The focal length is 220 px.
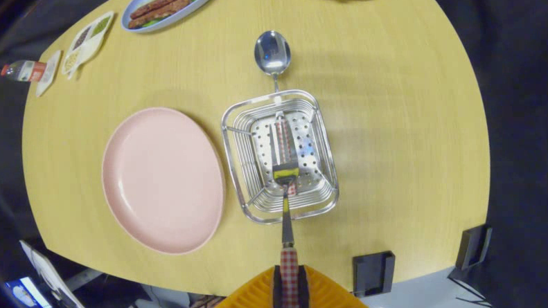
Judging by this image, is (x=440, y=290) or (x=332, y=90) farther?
(x=440, y=290)

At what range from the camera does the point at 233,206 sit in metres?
0.271

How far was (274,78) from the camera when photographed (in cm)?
24.1

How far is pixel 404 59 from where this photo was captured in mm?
237

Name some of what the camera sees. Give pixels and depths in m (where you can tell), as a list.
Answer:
- pink plate (163, 179): 0.280 m
- small sauce tray (87, 42)
- wire cutlery holder (326, 194)
- bottle (25, 70)
- fork (287, 225)
- round wooden table (402, 125): 0.240 m

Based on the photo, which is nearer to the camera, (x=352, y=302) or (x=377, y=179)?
(x=352, y=302)

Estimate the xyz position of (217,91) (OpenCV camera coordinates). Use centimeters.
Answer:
(-7.4, -9.3, 27.4)

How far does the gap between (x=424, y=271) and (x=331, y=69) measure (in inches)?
14.03

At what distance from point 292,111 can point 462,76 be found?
0.882 feet

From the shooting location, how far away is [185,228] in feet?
0.902

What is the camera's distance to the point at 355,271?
0.236 metres

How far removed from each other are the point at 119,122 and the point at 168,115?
122 millimetres

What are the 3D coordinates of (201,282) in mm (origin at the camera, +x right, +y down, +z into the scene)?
(-119, 222, 277)

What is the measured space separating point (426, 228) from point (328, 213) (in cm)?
14.5

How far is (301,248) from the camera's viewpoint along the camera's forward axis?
0.845ft

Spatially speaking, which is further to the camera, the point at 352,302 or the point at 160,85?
the point at 160,85

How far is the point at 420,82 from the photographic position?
0.234 metres

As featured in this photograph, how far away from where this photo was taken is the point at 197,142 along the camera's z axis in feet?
0.873
